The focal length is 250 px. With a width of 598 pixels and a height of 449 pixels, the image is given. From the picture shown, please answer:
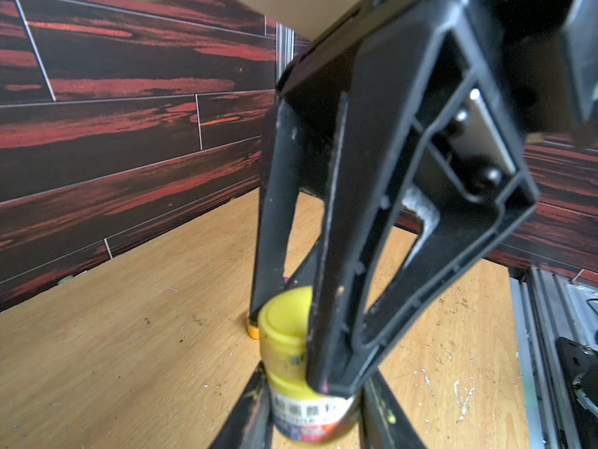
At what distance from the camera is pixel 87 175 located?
16.70 inches

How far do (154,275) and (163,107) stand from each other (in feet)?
0.962

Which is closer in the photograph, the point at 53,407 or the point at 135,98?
the point at 53,407

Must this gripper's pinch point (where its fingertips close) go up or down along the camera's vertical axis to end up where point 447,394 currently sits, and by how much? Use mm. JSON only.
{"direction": "down", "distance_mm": 164}

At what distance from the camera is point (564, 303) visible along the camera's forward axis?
0.474m

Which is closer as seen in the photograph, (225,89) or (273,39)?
(225,89)

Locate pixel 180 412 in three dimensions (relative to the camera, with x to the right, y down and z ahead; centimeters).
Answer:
(-13.7, 20.5, 29.7)

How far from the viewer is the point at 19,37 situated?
320mm

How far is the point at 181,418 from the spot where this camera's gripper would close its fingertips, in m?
0.288

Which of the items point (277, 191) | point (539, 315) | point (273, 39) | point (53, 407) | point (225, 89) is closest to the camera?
point (277, 191)

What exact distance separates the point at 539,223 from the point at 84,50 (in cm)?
87.6

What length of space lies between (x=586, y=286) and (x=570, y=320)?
151 mm

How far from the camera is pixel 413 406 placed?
31.5cm

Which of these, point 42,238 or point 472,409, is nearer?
point 472,409

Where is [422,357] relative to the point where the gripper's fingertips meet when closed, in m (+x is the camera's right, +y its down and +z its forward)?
(0.184, 0.138, 0.277)

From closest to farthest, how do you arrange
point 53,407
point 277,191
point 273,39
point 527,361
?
point 277,191
point 53,407
point 527,361
point 273,39

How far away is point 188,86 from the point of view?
1.680 feet

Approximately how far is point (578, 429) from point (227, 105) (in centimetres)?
79.8

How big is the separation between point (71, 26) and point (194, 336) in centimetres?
42.7

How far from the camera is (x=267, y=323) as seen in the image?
0.076m

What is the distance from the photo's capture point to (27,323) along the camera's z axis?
0.379 meters

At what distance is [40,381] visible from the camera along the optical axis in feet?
1.045

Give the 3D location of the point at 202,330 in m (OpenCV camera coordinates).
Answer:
(-0.143, 0.150, 0.385)

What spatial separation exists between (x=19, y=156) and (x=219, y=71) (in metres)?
0.365

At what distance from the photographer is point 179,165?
55.7 centimetres

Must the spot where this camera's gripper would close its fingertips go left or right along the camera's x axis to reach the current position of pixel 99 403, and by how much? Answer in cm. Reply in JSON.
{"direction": "left", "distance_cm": 23.6}

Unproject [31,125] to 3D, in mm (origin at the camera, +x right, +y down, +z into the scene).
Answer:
(-353, -122, 354)
